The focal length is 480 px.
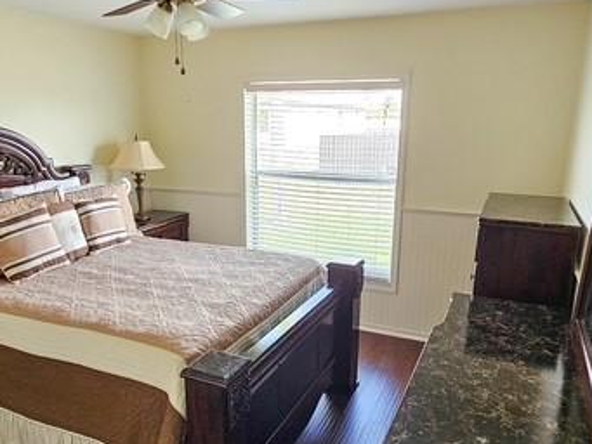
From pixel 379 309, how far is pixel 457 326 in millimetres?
2020

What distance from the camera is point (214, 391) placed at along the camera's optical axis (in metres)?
1.53

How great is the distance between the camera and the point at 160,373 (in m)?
1.68

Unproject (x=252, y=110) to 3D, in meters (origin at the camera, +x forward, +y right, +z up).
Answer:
(4.02, -0.38, 0.93)

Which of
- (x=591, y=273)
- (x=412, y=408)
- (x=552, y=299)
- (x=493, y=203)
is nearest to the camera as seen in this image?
(x=412, y=408)

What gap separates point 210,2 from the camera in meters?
2.23

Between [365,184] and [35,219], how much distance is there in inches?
93.3

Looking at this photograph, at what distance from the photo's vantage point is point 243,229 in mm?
4224

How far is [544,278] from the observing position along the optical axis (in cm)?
219

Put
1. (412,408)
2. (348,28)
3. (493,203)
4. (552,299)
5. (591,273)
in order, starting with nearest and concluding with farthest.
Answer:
(412,408) → (591,273) → (552,299) → (493,203) → (348,28)

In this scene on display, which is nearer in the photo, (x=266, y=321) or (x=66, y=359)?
(x=66, y=359)

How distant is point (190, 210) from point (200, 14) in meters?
2.38

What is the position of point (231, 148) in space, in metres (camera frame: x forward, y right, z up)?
(4.09, -0.56, 0.63)

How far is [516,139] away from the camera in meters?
3.36

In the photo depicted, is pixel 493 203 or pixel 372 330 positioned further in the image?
pixel 372 330

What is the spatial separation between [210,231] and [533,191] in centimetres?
256

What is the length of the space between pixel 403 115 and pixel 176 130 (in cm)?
197

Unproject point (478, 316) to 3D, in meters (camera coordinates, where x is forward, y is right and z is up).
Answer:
(2.00, 0.72, -0.39)

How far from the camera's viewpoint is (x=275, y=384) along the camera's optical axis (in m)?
2.05

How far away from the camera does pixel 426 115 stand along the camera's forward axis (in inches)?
139

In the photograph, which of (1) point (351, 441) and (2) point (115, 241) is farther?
(2) point (115, 241)

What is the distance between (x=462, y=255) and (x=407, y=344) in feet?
2.56

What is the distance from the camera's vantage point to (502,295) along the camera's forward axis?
7.36ft
